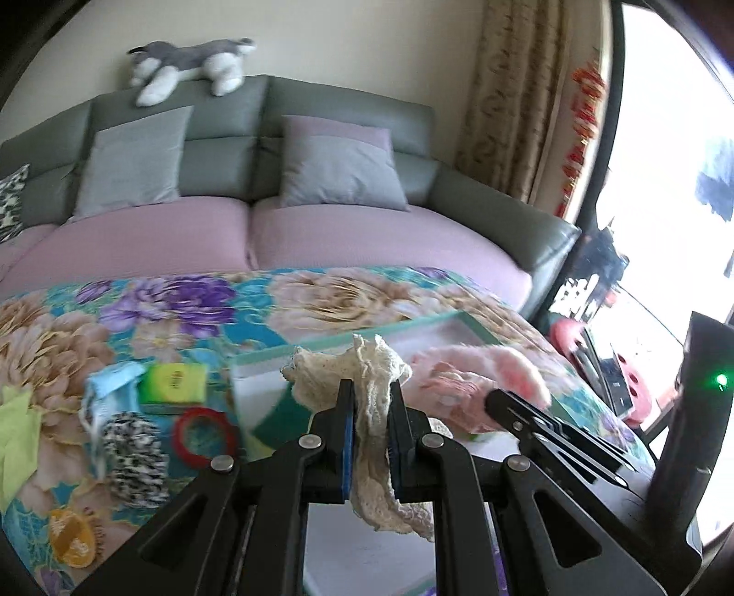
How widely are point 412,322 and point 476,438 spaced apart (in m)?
0.149

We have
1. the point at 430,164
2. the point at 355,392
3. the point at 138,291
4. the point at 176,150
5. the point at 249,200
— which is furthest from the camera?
the point at 430,164

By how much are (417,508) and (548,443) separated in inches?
2.57

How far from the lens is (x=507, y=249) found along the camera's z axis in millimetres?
817

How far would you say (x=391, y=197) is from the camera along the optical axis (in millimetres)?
831

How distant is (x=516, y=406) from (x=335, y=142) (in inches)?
34.61

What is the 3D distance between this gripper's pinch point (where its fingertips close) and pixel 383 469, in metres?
0.044

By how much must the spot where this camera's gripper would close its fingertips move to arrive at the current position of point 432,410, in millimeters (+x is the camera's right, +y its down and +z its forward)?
(48, 33, 59)

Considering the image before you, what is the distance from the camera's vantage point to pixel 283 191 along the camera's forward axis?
730 millimetres

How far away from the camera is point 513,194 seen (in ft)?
3.440

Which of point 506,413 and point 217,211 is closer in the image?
point 506,413

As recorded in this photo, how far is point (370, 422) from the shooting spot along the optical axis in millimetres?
96

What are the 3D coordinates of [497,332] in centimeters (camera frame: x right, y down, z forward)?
(19.1, 2.4, 37.8)

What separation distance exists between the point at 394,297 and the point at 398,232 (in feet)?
1.017

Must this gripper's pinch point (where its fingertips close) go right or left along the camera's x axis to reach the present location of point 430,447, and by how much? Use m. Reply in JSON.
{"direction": "right", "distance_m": 0.019}

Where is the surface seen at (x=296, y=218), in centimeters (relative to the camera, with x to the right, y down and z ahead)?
(-16.9, -23.8, 64.8)

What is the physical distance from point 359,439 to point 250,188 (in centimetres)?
98.8

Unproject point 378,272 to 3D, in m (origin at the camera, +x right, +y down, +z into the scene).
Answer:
(0.022, -0.075, 0.484)

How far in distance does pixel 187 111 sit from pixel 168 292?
2.648 feet

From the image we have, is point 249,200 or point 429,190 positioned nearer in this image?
point 249,200

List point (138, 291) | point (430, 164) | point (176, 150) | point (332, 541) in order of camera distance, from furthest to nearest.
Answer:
point (430, 164) → point (176, 150) → point (138, 291) → point (332, 541)

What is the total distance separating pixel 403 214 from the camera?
818mm

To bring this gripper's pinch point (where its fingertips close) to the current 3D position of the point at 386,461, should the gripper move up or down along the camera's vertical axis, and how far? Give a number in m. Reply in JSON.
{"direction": "down", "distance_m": 0.019}

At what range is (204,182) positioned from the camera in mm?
738

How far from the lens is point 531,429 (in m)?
0.123

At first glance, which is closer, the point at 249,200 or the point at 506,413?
the point at 506,413

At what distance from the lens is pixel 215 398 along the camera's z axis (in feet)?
0.727
